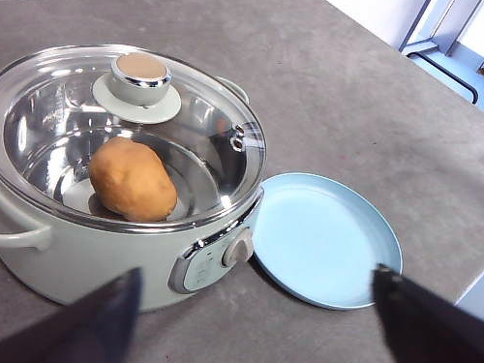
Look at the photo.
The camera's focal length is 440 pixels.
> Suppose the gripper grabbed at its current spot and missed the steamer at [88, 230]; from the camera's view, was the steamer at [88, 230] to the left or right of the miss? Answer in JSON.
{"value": "left"}
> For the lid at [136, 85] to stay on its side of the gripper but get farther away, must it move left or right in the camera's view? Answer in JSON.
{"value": "left"}
